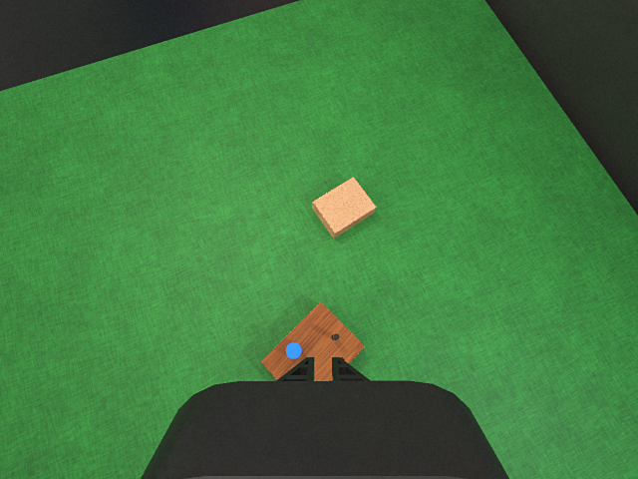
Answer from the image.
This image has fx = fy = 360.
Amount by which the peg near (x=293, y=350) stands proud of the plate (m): 0.028
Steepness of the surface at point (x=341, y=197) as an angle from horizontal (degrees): 0
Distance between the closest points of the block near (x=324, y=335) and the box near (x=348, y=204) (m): 0.088
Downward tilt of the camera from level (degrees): 74
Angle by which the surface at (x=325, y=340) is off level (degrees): 0
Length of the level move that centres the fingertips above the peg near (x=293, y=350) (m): 0.020
